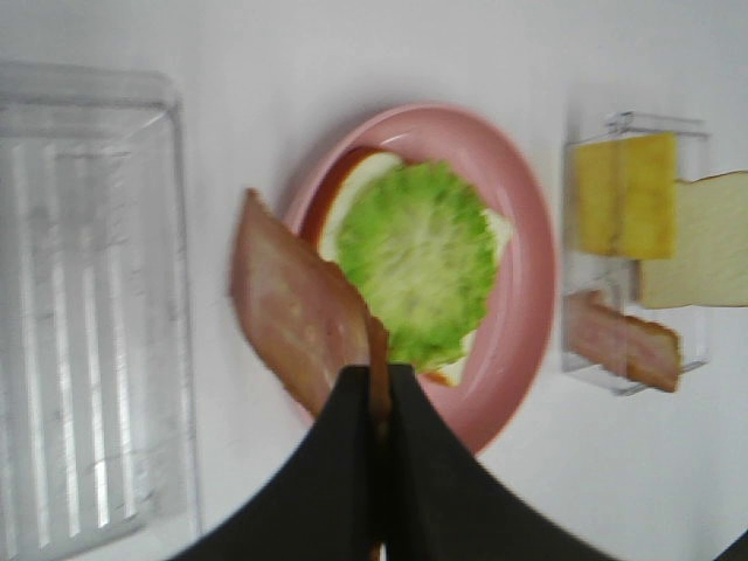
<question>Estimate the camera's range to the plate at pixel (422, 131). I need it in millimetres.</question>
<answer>The depth is 340 millimetres.</answer>
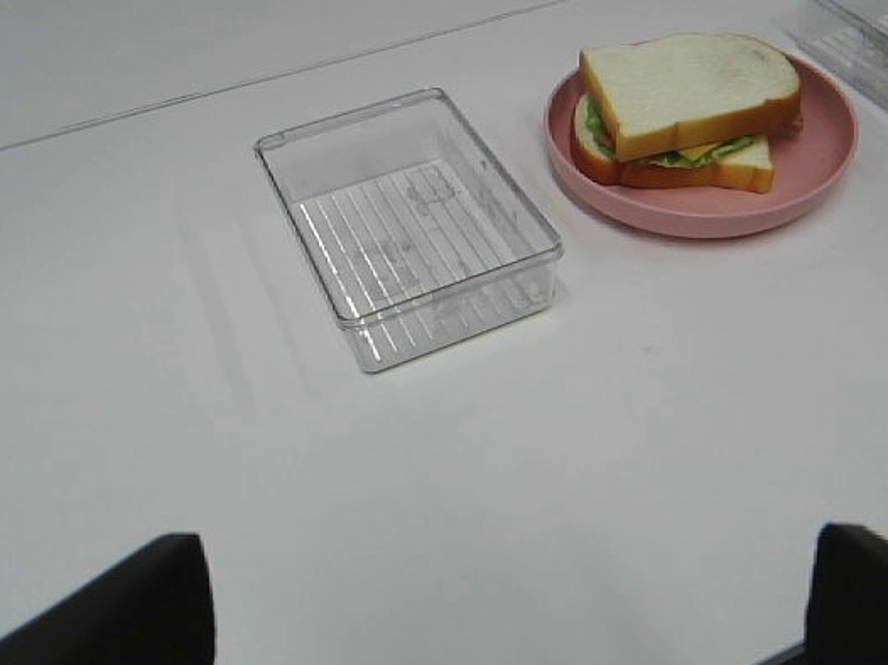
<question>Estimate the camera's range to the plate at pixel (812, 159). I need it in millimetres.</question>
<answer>The depth is 571 millimetres.</answer>
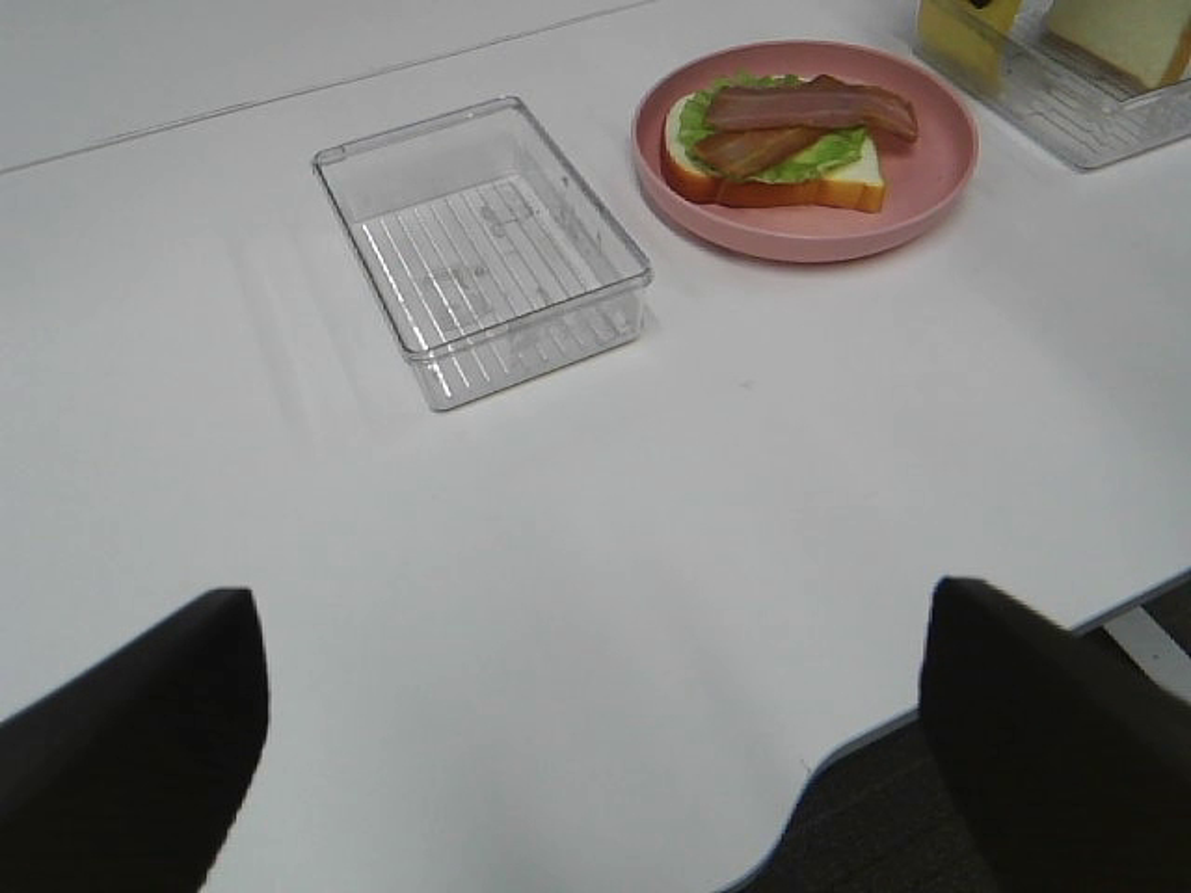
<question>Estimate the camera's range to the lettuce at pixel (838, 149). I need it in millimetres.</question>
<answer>The depth is 554 millimetres.</answer>
